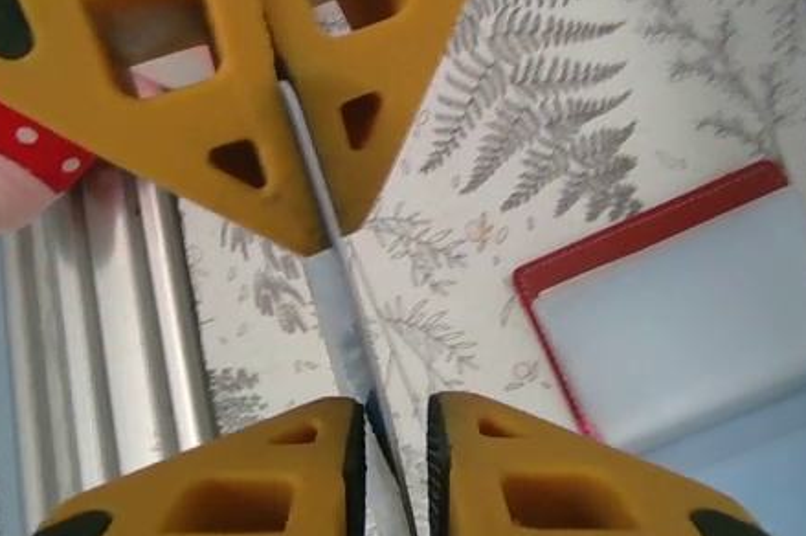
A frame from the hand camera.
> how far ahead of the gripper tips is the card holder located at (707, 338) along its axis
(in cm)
12.6 centimeters
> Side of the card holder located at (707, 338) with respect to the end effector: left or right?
right
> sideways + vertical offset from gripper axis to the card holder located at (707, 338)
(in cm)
10.7 centimeters to the right, then 8.9 centimeters down
